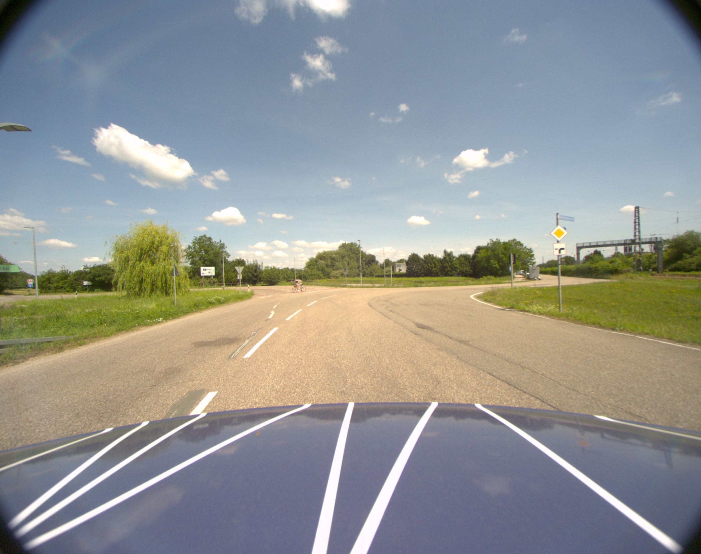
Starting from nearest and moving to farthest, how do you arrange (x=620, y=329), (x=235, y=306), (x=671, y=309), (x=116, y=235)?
(x=620, y=329) → (x=671, y=309) → (x=235, y=306) → (x=116, y=235)

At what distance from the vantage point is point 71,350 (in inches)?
257

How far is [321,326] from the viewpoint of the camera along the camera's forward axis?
834cm

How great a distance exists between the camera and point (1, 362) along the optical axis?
529 centimetres

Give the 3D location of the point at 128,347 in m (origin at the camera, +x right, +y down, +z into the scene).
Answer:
(-6.24, 1.89, 6.87)

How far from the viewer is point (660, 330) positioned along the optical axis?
5917mm

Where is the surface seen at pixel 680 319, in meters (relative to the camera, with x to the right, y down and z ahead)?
(10.28, 1.25, 7.71)

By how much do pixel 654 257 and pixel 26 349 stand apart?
126 meters

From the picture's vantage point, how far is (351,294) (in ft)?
70.9

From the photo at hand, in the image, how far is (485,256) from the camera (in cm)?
6306

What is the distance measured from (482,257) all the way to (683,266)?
158 ft

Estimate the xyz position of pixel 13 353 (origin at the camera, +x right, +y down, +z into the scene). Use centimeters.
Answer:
(-774, 170, 564)

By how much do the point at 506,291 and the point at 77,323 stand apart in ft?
68.9

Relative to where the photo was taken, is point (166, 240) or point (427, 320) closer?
point (427, 320)

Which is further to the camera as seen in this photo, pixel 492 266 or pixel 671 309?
pixel 492 266

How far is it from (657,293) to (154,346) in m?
26.7

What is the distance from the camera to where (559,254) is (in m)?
8.27

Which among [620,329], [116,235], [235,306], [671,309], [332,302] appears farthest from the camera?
[116,235]

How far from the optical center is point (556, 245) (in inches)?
327

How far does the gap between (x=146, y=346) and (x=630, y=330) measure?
1263 centimetres

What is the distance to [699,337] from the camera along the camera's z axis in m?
5.37

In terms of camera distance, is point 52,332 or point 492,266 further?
point 492,266

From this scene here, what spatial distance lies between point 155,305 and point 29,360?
28.5ft
